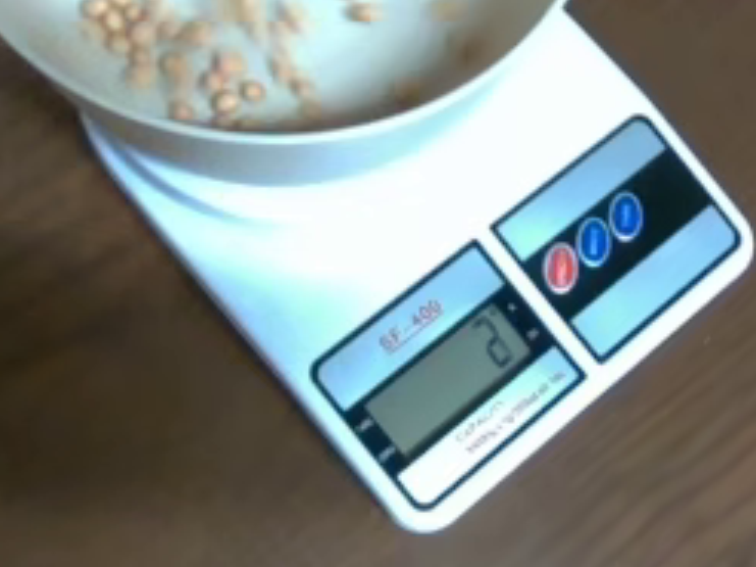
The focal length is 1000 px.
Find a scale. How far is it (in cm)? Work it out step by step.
Location: (451, 289)
Opposite edges: (248, 342), (602, 49)
Apparent span = √((602 - 248)² + (342 - 49)²) = 460 px
Actual span ≈ 15.3 cm
Distance from the camera = focal length · actual span / apparent span = 1000 · 15.3 / 460 = 33.3 cm
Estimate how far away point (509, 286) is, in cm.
31.0
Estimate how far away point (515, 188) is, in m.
0.317
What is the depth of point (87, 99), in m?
0.222
